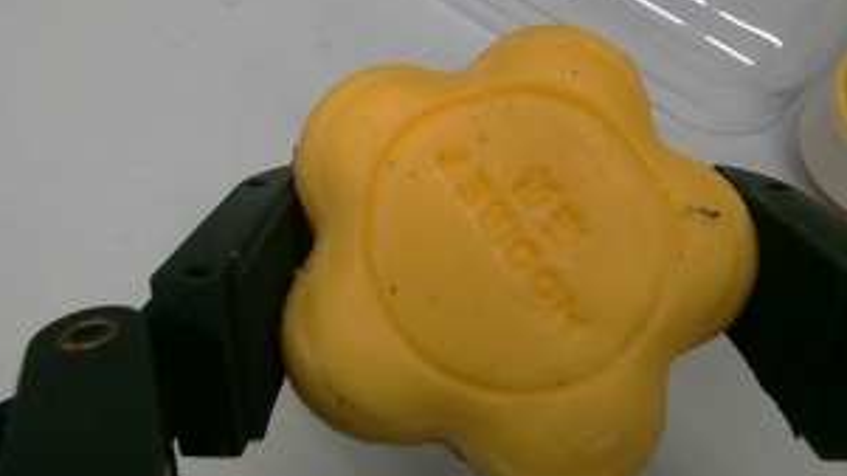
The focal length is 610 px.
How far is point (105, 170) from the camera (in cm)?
17.1
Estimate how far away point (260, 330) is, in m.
0.07
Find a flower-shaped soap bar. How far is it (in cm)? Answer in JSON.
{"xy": [533, 260], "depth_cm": 6.8}
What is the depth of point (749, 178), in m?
0.09
